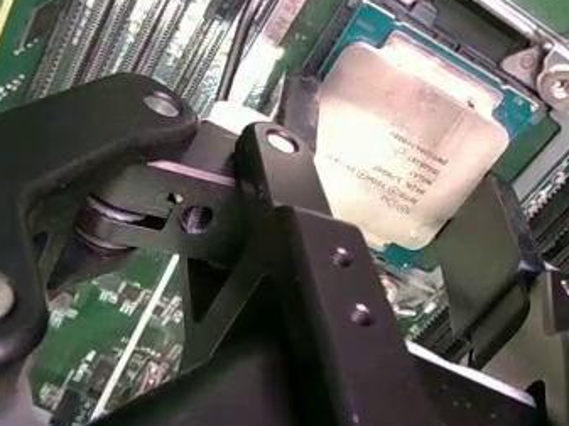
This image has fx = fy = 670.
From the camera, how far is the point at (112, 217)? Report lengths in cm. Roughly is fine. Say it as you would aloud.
Ten centimetres.
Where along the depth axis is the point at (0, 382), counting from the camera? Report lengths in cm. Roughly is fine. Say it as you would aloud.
Seven centimetres.
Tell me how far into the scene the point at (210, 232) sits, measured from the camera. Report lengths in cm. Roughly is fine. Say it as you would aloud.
Eleven centimetres.
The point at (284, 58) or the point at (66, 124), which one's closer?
The point at (66, 124).
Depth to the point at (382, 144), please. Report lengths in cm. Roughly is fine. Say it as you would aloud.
Fifteen centimetres.
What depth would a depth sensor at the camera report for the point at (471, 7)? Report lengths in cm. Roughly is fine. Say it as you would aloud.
Fourteen centimetres.
